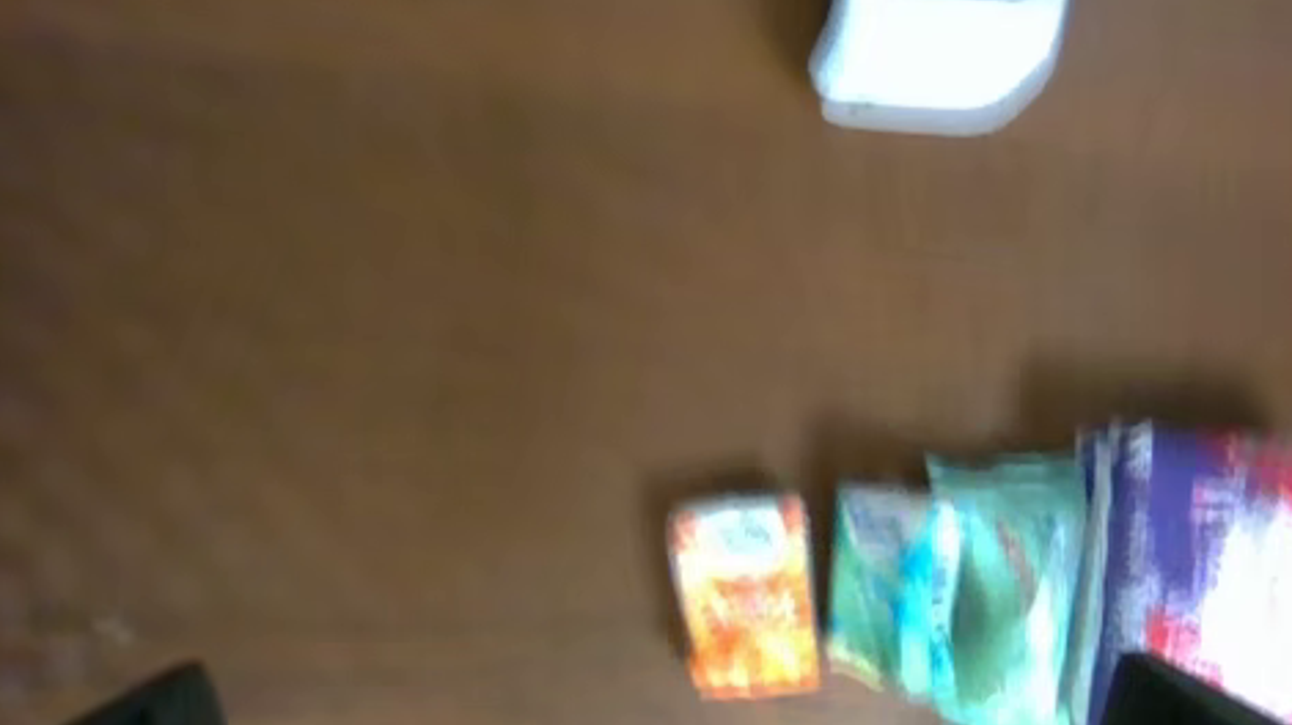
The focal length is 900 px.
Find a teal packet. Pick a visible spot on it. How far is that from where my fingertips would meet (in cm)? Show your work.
Where the fingertips would meet: pixel (664, 709), depth ≈ 9.5 cm
Teal packet: pixel (1001, 696), depth ≈ 36.1 cm
Ahead = object depth - fingertip depth = 36.1 - 9.5 = 26.6 cm
Right of the fingertips ≈ 13.4 cm
Down from the fingertips ≈ 8.9 cm
Total distance = sqrt(ahead^2 + right^2 + down^2) = sqrt(26.6^2 + 13.4^2 + 8.9^2) = 31.1 cm
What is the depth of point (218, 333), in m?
0.371
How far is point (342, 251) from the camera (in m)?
0.378
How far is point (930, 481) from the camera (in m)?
0.384
